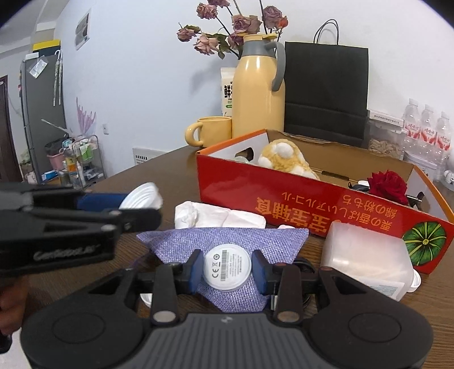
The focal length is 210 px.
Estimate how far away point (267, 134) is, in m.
0.422
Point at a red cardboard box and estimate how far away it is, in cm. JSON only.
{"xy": [284, 199], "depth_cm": 21.7}
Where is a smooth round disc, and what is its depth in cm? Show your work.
Location: (227, 268)
Endpoints: (227, 243), (227, 291)
Apparent size = 291 − 243 = 48 px
Physical size ≈ 3.3 cm
Depth = focal length × physical size / apparent size = 210 × 3.3 / 48 = 14.4 cm
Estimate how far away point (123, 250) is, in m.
0.209
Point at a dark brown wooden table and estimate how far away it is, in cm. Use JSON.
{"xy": [170, 165], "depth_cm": 44.5}
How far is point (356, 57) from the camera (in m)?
0.370
